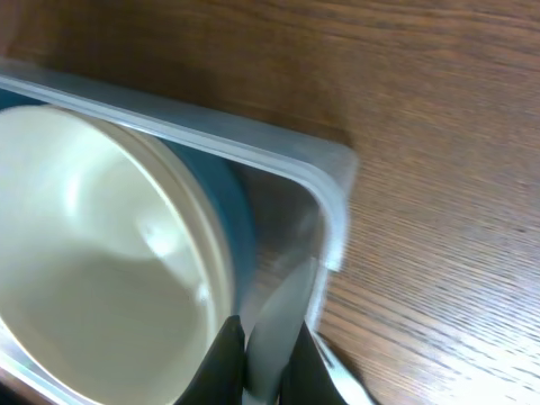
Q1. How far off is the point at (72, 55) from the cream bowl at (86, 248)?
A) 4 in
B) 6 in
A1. B)

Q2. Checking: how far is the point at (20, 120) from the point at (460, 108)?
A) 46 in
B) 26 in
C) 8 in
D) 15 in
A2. C)

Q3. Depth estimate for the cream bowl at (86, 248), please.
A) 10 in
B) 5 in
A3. A)

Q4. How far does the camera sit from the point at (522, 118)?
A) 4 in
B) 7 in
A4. B)

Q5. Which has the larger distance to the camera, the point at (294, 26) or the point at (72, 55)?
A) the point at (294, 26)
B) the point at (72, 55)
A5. B)

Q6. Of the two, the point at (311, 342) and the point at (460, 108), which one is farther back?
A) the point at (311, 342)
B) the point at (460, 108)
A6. B)

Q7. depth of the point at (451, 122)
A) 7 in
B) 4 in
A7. A)

